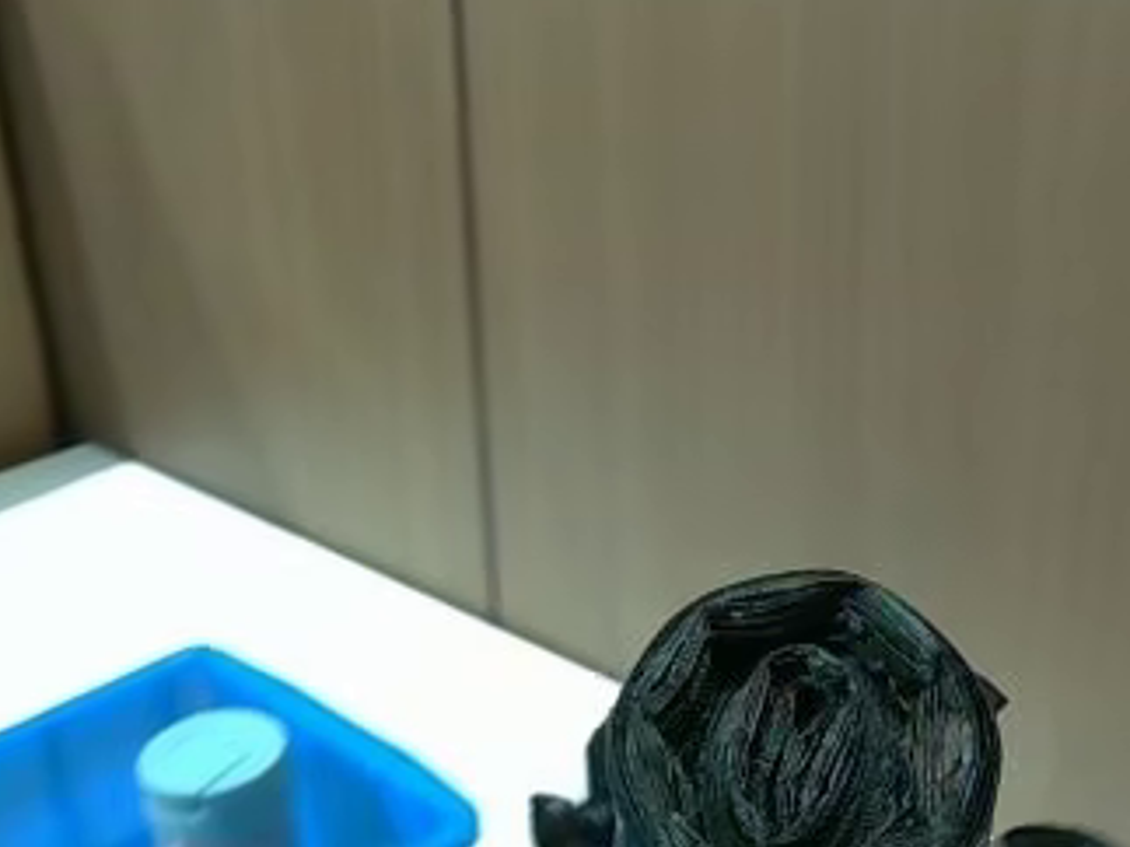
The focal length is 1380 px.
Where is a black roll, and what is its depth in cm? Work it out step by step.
Pixel: (806, 750)
Opposite edges: (624, 843), (984, 843)
Apparent size = 984 − 624 = 360 px
Real size ≈ 3.4 cm
Depth = focal length × real size / apparent size = 1380 × 3.4 / 360 = 13.0 cm
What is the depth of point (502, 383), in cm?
67.0
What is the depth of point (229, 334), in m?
0.793
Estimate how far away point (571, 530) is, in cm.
67.1
